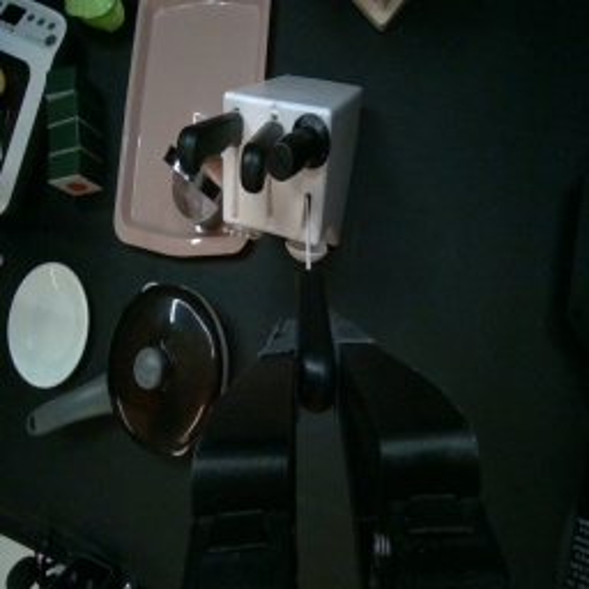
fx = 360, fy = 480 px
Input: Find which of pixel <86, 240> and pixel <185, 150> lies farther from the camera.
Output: pixel <86, 240>
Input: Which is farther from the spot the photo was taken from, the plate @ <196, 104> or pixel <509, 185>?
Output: plate @ <196, 104>
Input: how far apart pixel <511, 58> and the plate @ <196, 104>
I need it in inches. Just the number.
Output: 12.3
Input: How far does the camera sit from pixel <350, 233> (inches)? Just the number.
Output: 13.5
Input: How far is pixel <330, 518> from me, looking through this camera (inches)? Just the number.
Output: 12.7
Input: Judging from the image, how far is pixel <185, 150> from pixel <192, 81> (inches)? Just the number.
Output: 9.3
